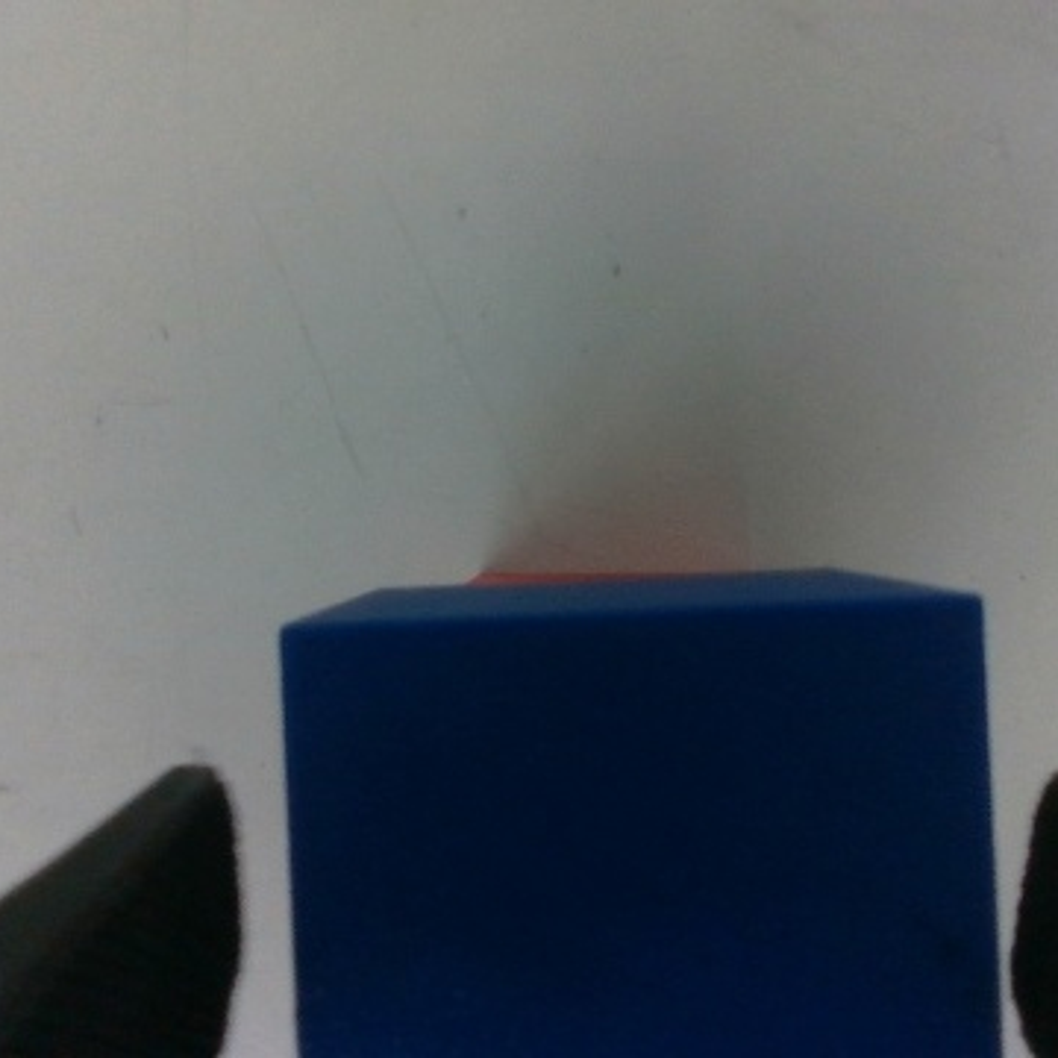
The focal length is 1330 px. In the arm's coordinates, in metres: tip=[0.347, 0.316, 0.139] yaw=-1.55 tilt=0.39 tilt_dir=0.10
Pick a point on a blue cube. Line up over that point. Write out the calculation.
Blue cube: at (636, 809)
Spot straight below the gripper: (619, 861)
Error right in the picture ≈ 0.002 m
Error up in the picture ≈ 0.005 m
Picture right, in the arm's axes = (cos(yaw), sin(yaw)) = (cos(-1.55), sin(-1.55)) = (0.021, -1.000)
Picture up, in the arm's axes = (-sin(yaw), cos(yaw)) = (1.000, 0.021)
Move = error right · picture right + error up · picture up = 0.002 · (0.021, -1.000) + 0.005 · (1.000, 0.021) = (0.005, -0.002) m
New position = tip + move = (0.347, 0.316) + (0.005, -0.002) = (0.352, 0.314) m
Distance to move = √(0.005² + (-0.002)²) = 0.005 m
Lined up already (within 0.02 m)? 0.005 < 0.02, so yes
